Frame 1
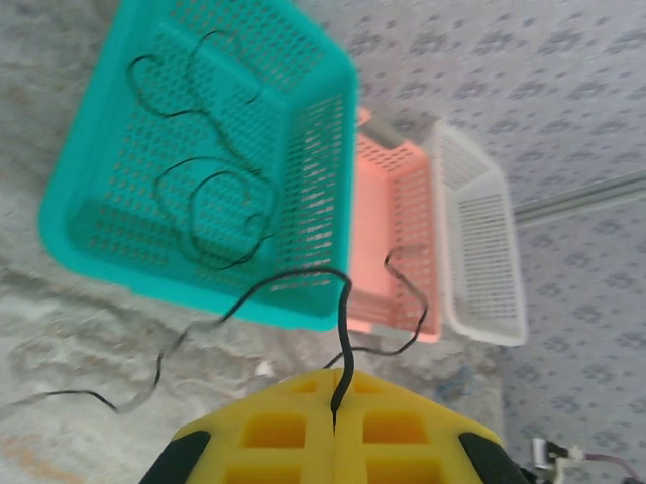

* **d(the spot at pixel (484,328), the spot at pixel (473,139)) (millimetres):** 341
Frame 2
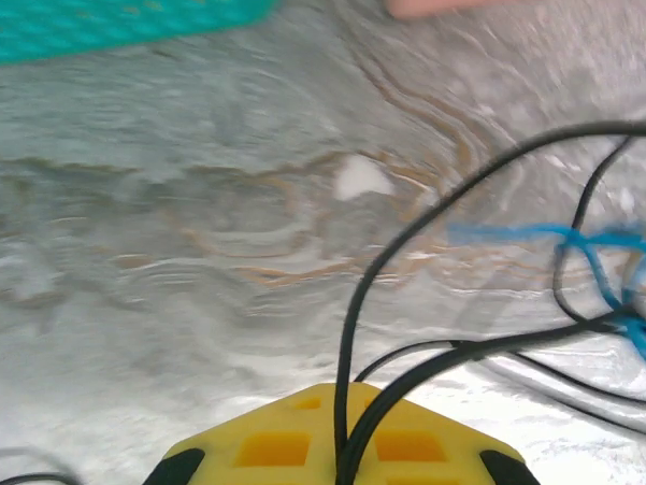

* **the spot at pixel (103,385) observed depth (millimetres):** 159
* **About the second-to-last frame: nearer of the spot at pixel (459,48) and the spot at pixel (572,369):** spot at pixel (459,48)
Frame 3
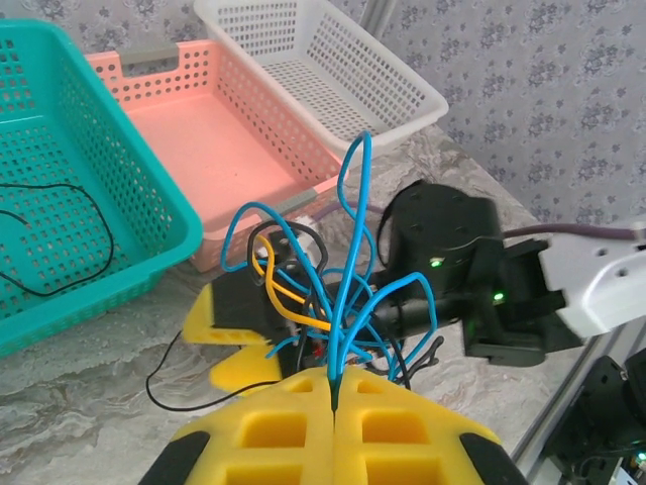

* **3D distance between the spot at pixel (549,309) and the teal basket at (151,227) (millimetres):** 356
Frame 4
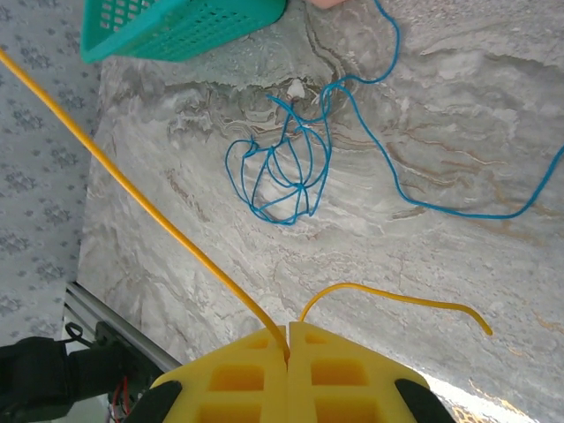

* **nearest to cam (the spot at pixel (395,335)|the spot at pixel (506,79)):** spot at pixel (506,79)
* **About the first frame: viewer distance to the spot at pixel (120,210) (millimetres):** 362
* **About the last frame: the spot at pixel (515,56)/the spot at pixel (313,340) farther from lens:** spot at pixel (515,56)
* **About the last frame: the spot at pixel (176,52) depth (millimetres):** 388
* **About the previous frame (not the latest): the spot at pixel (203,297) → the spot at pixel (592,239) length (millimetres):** 262
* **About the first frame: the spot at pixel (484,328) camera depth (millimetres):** 695
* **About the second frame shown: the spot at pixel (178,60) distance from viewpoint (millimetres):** 172
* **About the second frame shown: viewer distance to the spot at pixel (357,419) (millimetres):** 72
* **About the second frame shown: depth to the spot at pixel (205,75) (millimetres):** 171
